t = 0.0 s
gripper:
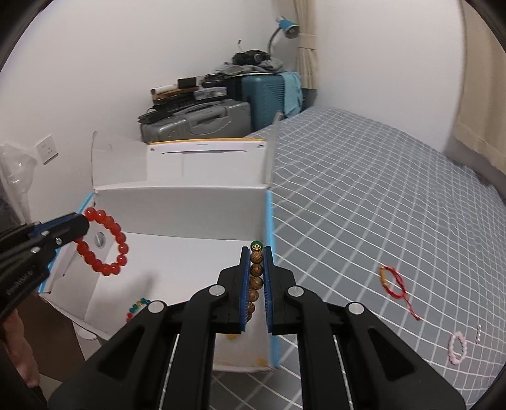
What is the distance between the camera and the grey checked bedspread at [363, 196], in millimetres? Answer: 487 mm.
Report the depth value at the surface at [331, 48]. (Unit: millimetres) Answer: 784 mm.
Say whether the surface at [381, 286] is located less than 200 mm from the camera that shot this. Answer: No.
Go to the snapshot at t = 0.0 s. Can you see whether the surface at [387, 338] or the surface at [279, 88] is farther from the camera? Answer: The surface at [279, 88].
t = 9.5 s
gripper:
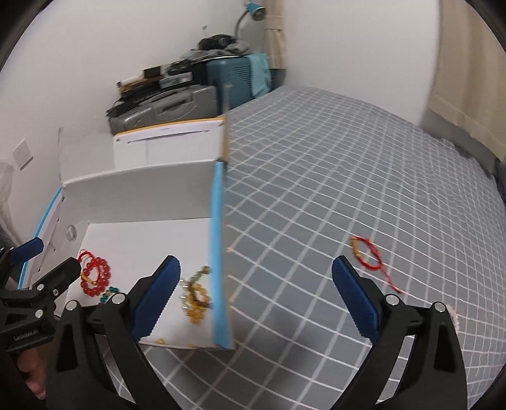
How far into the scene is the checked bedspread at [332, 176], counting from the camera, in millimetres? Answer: 465 mm.
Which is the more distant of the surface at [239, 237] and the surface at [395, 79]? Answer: The surface at [395, 79].
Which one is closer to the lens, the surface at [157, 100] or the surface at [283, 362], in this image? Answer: The surface at [283, 362].
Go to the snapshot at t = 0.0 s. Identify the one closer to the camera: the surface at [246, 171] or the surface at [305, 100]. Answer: The surface at [246, 171].
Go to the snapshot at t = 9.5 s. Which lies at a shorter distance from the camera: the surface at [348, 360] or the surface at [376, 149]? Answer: The surface at [348, 360].
